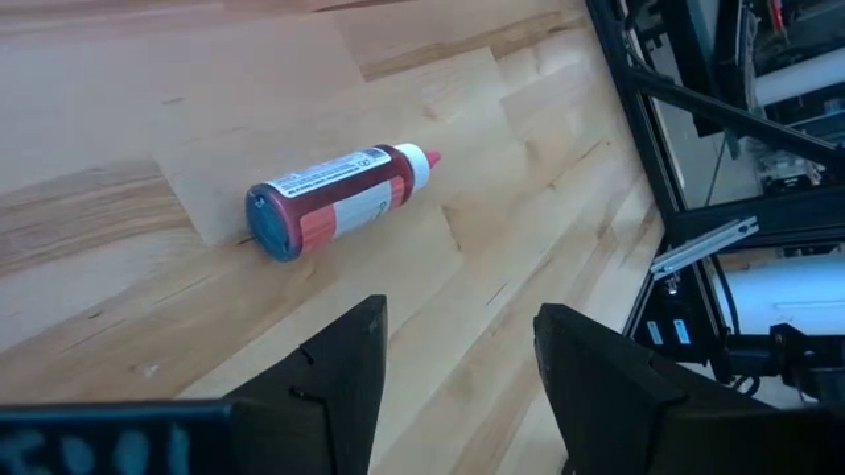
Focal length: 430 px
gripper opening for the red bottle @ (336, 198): 3.1 centimeters
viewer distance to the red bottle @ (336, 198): 18.6 centimeters
